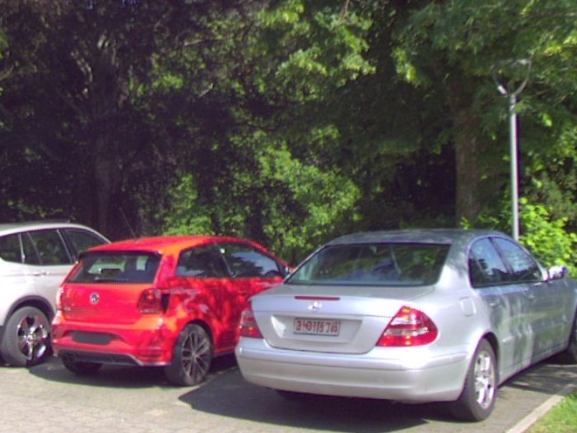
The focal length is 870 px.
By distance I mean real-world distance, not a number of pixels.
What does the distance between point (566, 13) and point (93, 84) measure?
2831 centimetres

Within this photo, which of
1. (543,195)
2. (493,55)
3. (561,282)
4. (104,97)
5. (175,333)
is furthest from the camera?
(104,97)

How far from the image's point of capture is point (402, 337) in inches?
252

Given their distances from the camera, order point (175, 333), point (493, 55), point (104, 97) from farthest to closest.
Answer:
point (104, 97) > point (493, 55) > point (175, 333)

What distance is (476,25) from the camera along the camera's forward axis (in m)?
7.33

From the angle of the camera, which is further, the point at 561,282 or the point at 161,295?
the point at 561,282

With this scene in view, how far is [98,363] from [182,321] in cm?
93

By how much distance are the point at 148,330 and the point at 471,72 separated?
35.8 feet

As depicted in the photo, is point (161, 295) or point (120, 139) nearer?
point (161, 295)

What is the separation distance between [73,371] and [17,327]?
1.10 meters

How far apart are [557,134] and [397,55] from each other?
3.17 metres

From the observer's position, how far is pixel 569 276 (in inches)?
345

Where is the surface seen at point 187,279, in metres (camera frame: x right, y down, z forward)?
(-1.02, 0.61, 8.63)

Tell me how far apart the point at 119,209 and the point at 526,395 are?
26110mm

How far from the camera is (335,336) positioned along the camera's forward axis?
21.4ft

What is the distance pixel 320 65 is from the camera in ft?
51.0

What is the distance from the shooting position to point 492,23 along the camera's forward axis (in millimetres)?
7176

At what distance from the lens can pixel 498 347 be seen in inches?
285

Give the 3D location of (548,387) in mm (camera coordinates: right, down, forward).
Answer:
(2262, 1501, 8443)

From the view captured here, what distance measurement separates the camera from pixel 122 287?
832cm

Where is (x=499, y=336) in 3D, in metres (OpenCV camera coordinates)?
(1.59, 0.92, 7.27)

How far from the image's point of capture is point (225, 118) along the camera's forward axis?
93.6ft

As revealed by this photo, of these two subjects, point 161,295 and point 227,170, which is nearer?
point 161,295
